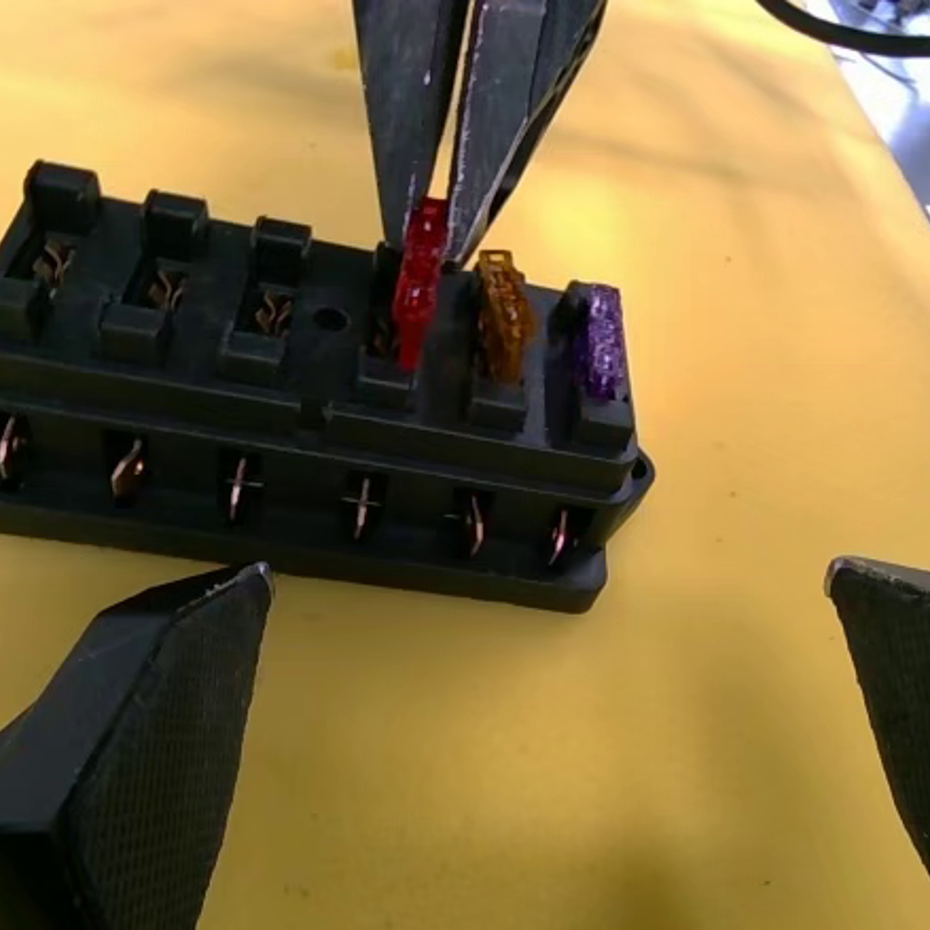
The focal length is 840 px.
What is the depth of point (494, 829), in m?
0.103
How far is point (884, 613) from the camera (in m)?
0.089
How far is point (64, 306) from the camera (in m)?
0.105
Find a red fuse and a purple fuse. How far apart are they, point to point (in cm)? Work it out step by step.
Red fuse: at (424, 234), depth ~ 10.2 cm
Purple fuse: at (600, 348), depth ~ 11.6 cm
Difference across the image ~ 2.6 cm
Depth difference = 11.6 - 10.2 = 1.4 cm
Straight-line distance = sqrt(difference across the image**2 + depth difference**2) = sqrt(2.6**2 + 1.4**2) = 3.0 cm
